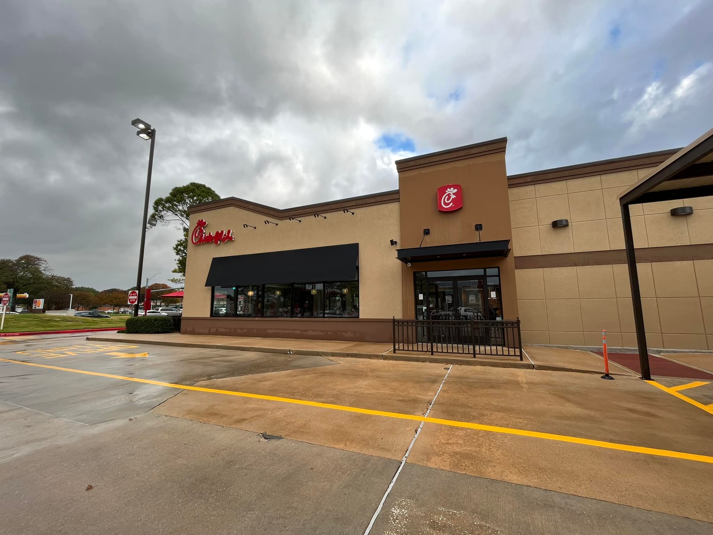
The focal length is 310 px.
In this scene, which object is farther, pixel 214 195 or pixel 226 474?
pixel 214 195

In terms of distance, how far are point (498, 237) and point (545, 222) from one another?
95.1 inches

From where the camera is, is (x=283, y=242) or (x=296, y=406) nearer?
(x=296, y=406)

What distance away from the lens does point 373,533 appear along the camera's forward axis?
2.28 metres

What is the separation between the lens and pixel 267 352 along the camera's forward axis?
1131 cm

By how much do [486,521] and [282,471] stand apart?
6.45ft

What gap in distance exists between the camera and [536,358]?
8828mm

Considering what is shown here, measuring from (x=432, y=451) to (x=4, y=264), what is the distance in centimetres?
8549

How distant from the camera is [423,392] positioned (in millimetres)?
5992

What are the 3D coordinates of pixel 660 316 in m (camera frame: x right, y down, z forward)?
(10.36, 1.68, 10.43)

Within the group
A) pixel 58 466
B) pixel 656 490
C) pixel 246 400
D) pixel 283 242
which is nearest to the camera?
pixel 656 490

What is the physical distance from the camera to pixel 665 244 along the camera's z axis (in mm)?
10672

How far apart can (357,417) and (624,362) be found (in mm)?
8636

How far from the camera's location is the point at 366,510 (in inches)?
101

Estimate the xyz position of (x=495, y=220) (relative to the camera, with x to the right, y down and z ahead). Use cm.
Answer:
(519, -175, 1143)

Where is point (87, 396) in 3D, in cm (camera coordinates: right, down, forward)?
(-526, 252, 597)

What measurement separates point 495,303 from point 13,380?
14072mm

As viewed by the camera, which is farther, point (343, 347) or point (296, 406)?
point (343, 347)

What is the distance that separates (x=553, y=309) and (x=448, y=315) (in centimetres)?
399

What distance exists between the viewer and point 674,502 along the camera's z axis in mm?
2613

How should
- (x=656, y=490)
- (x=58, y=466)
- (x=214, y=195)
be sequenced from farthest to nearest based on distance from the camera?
1. (x=214, y=195)
2. (x=58, y=466)
3. (x=656, y=490)

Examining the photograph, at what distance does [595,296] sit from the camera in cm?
1120

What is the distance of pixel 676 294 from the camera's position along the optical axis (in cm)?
1040
